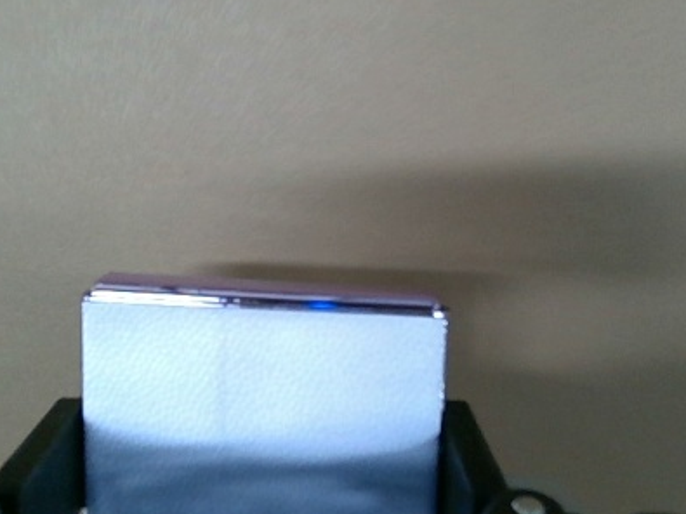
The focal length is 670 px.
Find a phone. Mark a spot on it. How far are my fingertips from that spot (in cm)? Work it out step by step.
Where the fingertips would meet: at (269, 426), depth ≈ 16.4 cm
Phone: at (264, 414), depth ≈ 13.6 cm
Ahead = object depth − fingertip depth = 13.6 − 16.4 = -2.8 cm
Right of the fingertips ≈ 0.1 cm
Down from the fingertips ≈ -1.3 cm
Distance = √(ahead² + right² + down²) = √((-2.8)² + 0.1² + (-1.3)²) = 3.1 cm
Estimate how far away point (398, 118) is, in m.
0.17
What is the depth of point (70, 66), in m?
0.18
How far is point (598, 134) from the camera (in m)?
0.17
